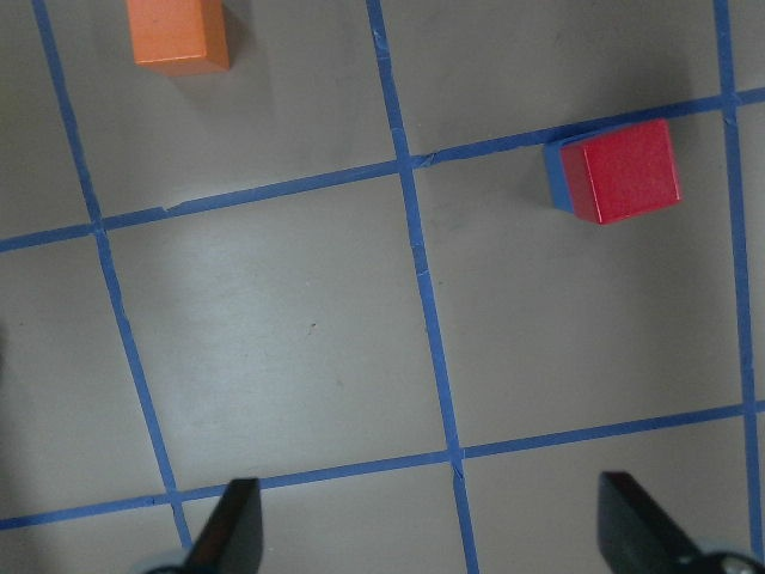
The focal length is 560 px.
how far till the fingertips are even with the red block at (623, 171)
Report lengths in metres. 0.173
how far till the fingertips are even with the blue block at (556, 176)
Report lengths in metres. 0.243
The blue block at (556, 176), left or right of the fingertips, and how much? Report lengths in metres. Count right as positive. 0.107
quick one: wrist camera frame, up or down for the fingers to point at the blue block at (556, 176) up
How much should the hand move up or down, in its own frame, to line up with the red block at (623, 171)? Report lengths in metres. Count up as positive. 0.106
